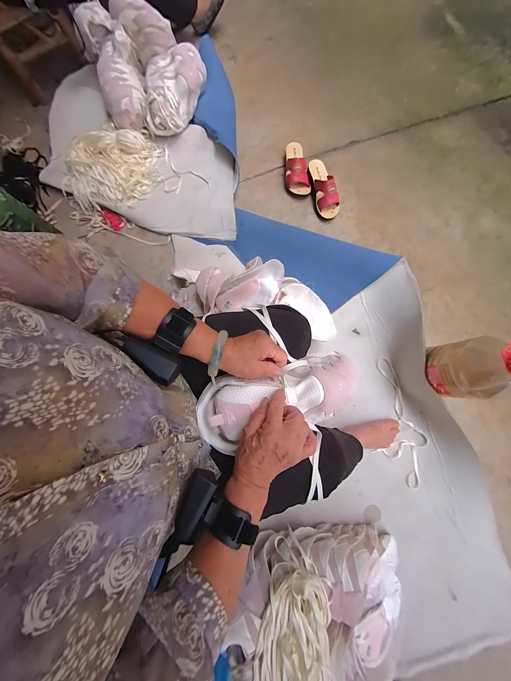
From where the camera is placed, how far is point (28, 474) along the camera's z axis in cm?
15.4

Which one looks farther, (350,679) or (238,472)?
(350,679)

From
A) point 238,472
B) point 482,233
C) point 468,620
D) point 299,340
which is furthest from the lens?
point 482,233

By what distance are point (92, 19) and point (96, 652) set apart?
59.96 inches

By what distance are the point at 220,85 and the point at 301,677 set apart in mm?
1759

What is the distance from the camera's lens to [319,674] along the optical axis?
51.6cm

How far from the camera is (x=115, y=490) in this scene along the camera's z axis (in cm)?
19.4

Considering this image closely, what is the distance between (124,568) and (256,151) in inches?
47.09

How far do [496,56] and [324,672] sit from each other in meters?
2.186

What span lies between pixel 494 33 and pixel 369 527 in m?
2.046

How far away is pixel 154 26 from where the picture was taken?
78.3 cm

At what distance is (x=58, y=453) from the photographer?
170 mm

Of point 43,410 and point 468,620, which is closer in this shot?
point 43,410

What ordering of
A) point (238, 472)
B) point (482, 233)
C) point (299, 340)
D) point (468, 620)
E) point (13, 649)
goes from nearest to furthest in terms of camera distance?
point (13, 649) → point (238, 472) → point (299, 340) → point (468, 620) → point (482, 233)

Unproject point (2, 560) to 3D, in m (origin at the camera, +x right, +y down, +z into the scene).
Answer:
(-0.145, 0.126, 0.135)

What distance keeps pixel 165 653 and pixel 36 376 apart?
0.267 meters

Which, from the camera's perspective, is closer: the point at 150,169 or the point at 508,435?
the point at 508,435

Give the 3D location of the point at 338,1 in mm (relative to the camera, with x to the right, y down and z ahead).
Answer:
(376, -1526, 1061)

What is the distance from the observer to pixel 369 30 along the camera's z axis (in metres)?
1.053

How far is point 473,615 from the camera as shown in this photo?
647 mm

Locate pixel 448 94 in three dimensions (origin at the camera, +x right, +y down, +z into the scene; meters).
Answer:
(0.796, -1.016, 0.971)

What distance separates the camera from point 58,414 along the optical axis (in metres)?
0.173

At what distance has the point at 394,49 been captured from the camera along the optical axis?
1.044 m
